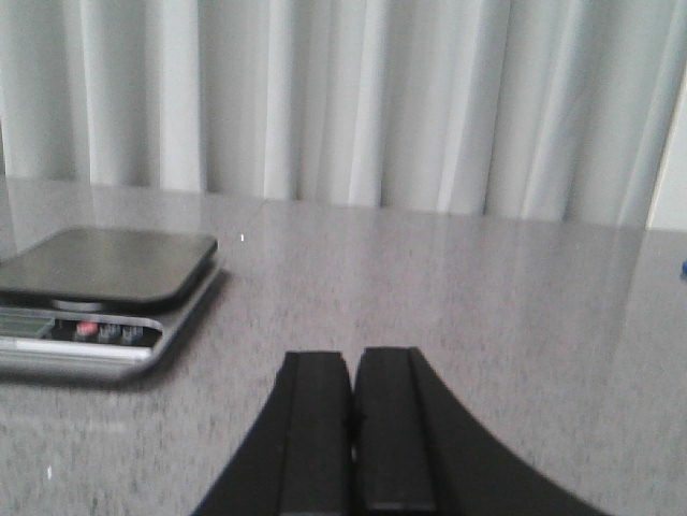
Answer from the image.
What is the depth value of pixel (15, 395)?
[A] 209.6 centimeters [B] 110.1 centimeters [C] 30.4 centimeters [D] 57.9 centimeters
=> C
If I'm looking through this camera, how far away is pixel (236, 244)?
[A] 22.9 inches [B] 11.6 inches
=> A
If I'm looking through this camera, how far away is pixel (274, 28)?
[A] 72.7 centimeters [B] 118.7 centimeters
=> A
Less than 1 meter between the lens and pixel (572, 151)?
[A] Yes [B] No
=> A
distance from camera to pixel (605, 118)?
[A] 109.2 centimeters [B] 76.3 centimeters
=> B
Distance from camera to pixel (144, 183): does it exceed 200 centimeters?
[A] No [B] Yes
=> A
